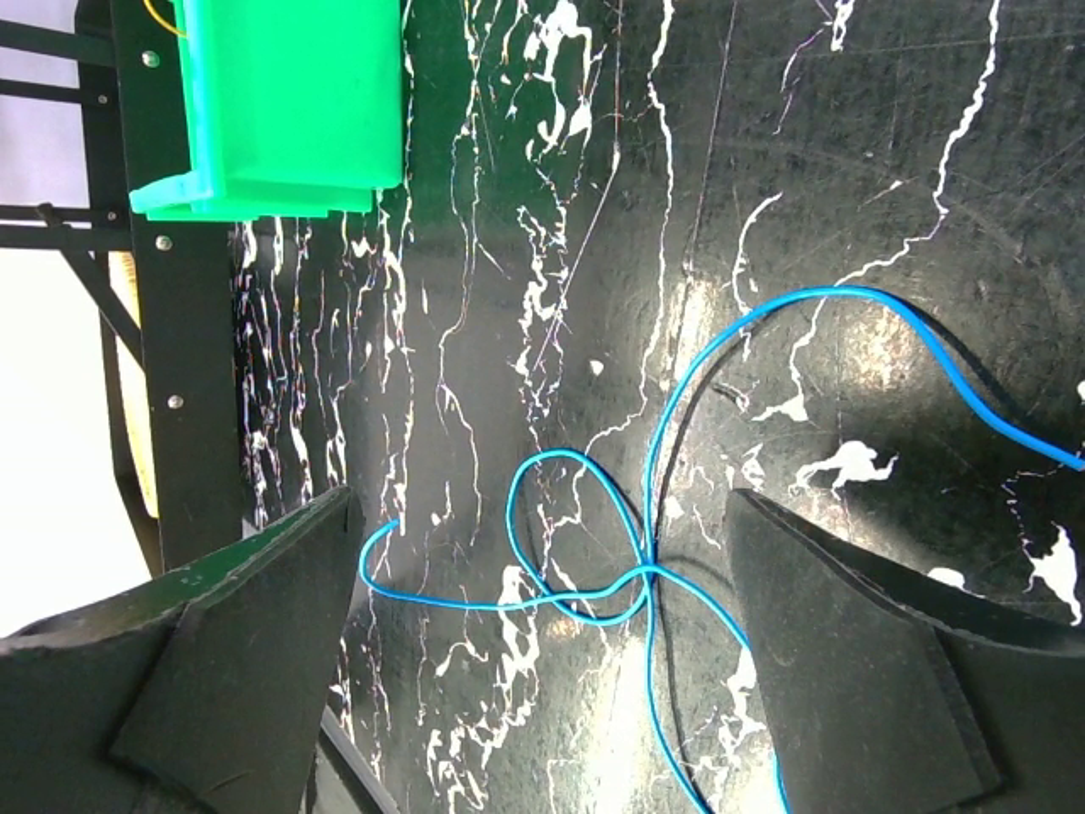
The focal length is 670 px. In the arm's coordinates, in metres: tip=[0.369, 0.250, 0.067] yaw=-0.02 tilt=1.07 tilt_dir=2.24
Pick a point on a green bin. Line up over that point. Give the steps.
Green bin: pixel (292, 83)
Where the gripper would land: (690, 467)
Error right in the picture ≈ -0.134 m
Error up in the picture ≈ 0.125 m
Picture right, in the arm's axes = (cos(yaw), sin(yaw)) = (cos(-0.02), sin(-0.02)) = (1.000, -0.020)
Picture up, in the arm's axes = (-sin(yaw), cos(yaw)) = (0.020, 1.000)
Move = error right × picture right + error up × picture up = -0.134 × (1.000, -0.020) + 0.125 × (0.020, 1.000) = (-0.132, 0.128) m
Target = tip + move = (0.369, 0.250) + (-0.132, 0.128) = (0.237, 0.378) m
Distance to move = √((-0.132)² + 0.128²) = 0.184 m
Lined up before moving (within 0.02 m)? 0.184 ≥ 0.02, so no
